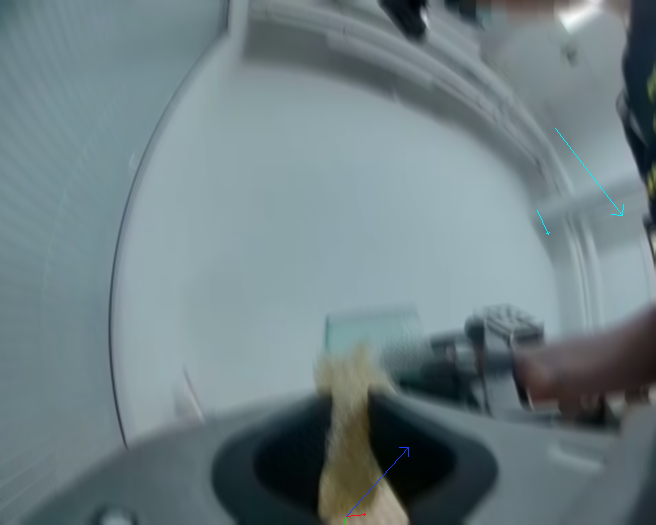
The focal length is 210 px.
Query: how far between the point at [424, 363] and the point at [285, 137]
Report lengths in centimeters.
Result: 108 centimeters.
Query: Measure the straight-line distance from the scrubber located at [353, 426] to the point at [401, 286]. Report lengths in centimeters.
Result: 85 centimeters.
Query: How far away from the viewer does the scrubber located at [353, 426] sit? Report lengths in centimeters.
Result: 9 centimeters.
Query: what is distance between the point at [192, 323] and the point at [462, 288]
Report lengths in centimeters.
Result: 126 centimeters.
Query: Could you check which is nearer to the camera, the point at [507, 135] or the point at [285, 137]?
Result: The point at [285, 137].
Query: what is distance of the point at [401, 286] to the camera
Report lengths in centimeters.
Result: 88 centimeters.
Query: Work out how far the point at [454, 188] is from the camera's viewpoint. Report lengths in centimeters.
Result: 124 centimeters.
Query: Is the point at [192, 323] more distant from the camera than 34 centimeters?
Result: Yes.
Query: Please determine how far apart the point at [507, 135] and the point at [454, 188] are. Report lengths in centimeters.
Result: 123 centimeters.
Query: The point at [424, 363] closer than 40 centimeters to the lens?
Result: Yes.
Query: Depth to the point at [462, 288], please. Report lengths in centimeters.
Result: 100 centimeters.
